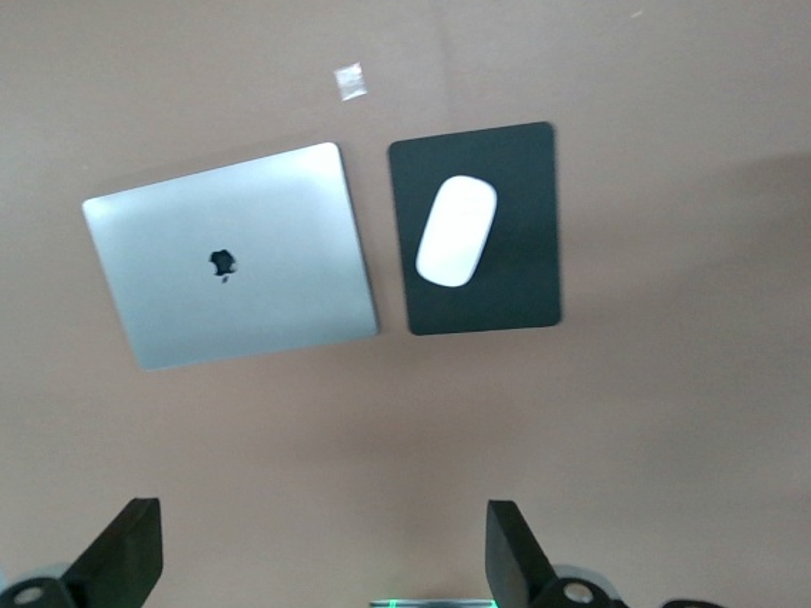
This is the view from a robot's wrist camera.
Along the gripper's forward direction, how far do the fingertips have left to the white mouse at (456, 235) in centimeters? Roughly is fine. 41 cm
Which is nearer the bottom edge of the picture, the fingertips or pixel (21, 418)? the fingertips
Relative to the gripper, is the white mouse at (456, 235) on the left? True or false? false
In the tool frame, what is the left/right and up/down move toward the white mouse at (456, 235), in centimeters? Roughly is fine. right: 11 cm; up: 10 cm
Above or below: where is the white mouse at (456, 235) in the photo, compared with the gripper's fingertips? above
